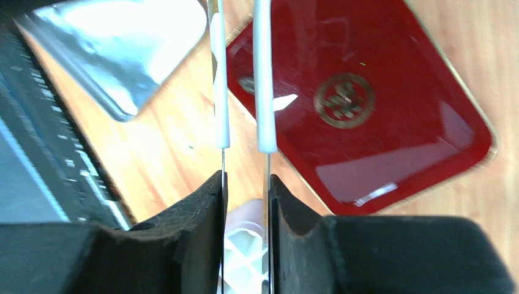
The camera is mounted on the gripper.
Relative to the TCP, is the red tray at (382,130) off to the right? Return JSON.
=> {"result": true}
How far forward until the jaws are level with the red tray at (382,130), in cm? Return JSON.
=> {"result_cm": 10.0}
